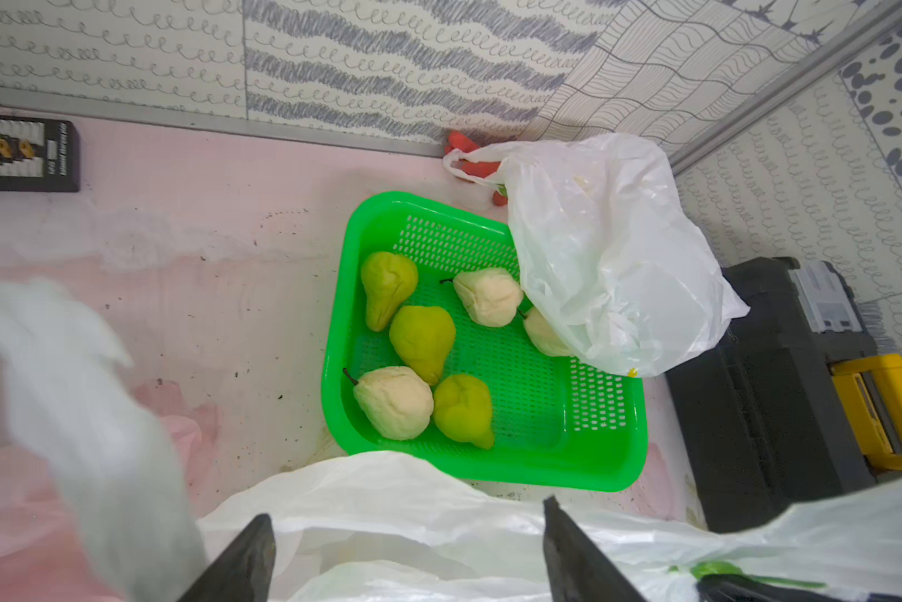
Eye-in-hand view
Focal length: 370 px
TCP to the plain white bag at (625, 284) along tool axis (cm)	33.5
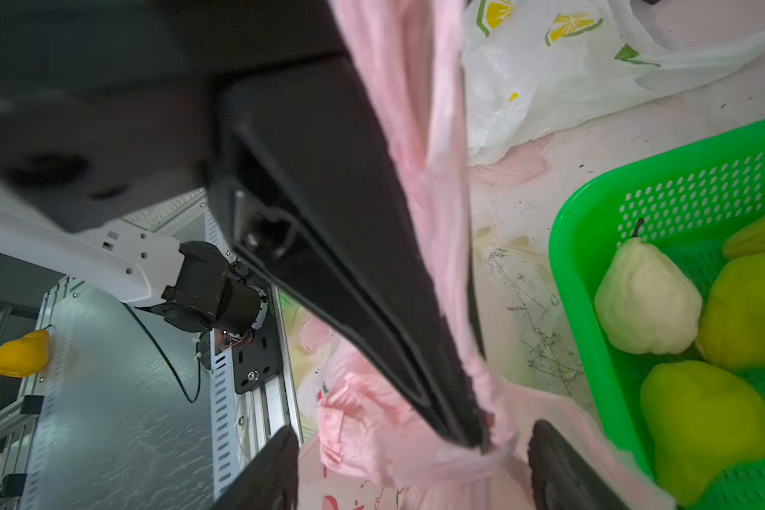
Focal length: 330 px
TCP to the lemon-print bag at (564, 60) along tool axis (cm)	34.4
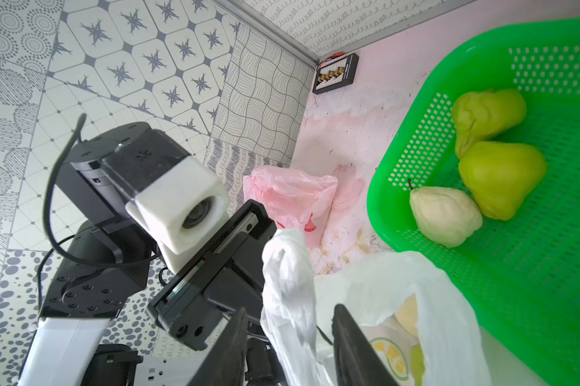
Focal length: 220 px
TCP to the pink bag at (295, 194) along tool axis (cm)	35.7
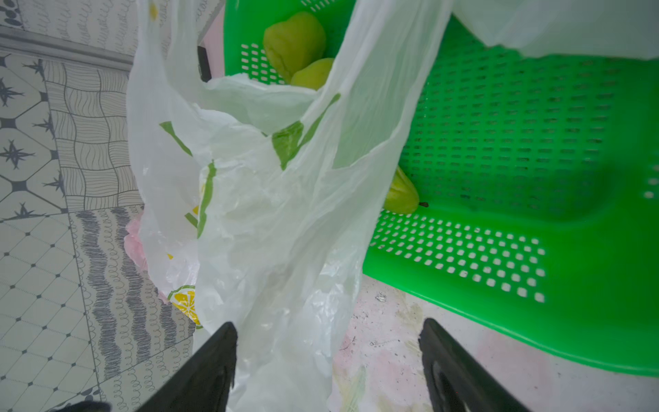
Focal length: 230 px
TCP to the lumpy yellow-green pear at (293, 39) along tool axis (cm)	22.5
